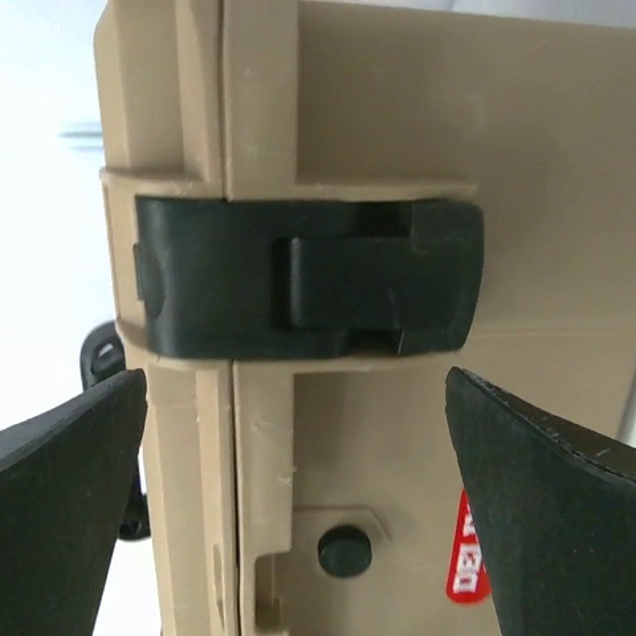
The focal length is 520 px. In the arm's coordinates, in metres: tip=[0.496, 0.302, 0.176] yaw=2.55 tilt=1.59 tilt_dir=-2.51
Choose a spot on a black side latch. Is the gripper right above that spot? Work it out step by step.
Black side latch: pixel (244, 278)
Spot straight below the gripper: (294, 380)
Error right in the picture ≈ 0.027 m (as if seen from straight overhead; perspective puts the point's pixel left of the landing spot)
Error up in the picture ≈ 0.011 m
Picture right, in the arm's axes = (cos(yaw), sin(yaw)) = (cos(2.55), sin(2.55)) = (-0.830, 0.558)
Picture up, in the arm's axes = (-sin(yaw), cos(yaw)) = (-0.558, -0.830)
Move = error right × picture right + error up × picture up = 0.027 × (-0.830, 0.558) + 0.011 × (-0.558, -0.830) = (-0.029, 0.006) m
Goal = tip + move = (0.496, 0.302) + (-0.029, 0.006) = (0.467, 0.308) m
Length of the move = √((-0.029)² + 0.006²) = 0.030 m
Lined up (within 0.02 m)? 0.030 ≥ 0.02, so no
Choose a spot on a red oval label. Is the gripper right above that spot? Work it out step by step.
Red oval label: pixel (468, 586)
Spot straight below the gripper: (294, 380)
Error right in the picture ≈ -0.105 m (as if seen from straight overhead; perspective puts the point's pixel right of the landing spot)
Error up in the picture ≈ 0.005 m (as if seen from straight overhead; perspective puts the point's pixel below the landing spot)
Picture right, in the arm's axes = (cos(yaw), sin(yaw)) = (cos(2.55), sin(2.55)) = (-0.830, 0.558)
Picture up, in the arm's axes = (-sin(yaw), cos(yaw)) = (-0.558, -0.830)
Move = error right × picture right + error up × picture up = -0.105 × (-0.830, 0.558) + 0.005 × (-0.558, -0.830) = (0.084, -0.063) m
Goal = tip + move = (0.496, 0.302) + (0.084, -0.063) = (0.580, 0.239) m
Length of the move = √(0.084² + (-0.063)²) = 0.105 m
Lined up (within 0.02 m)? 0.105 ≥ 0.02, so no
